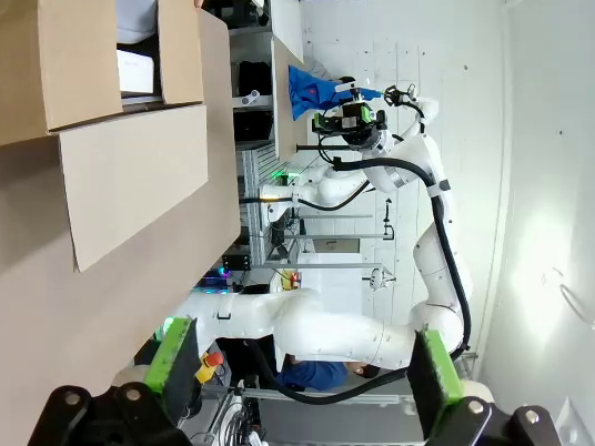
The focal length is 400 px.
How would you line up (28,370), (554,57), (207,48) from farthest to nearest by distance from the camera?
(554,57) > (207,48) > (28,370)

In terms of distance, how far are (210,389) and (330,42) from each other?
9.606 feet

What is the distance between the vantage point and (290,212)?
263.1 cm

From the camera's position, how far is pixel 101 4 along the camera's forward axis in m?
0.31

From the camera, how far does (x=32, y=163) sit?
360 mm

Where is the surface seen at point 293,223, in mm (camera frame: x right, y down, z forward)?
(-26, 4, 2766)

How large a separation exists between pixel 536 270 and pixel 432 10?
2.25 metres

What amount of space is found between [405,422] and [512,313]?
1.42m

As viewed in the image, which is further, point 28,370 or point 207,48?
point 207,48

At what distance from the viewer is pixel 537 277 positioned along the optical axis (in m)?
2.61

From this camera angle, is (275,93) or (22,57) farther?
(275,93)

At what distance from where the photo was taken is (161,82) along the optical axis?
0.46 m

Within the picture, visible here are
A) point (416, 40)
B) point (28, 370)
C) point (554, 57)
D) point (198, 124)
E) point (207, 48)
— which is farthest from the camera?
point (416, 40)

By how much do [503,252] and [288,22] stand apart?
2607 millimetres

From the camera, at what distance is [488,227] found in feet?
10.84

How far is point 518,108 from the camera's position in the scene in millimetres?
2874

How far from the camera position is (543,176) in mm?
2552

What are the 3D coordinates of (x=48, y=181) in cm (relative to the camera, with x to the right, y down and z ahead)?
(-27.4, -4.8, 38.5)

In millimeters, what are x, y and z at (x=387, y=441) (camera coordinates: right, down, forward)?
(846, 1972, 3239)

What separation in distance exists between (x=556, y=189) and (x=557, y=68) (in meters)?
0.83

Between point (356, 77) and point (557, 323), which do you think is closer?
point (557, 323)

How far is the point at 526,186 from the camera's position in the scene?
2.83 m

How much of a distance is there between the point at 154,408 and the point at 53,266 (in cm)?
38.4
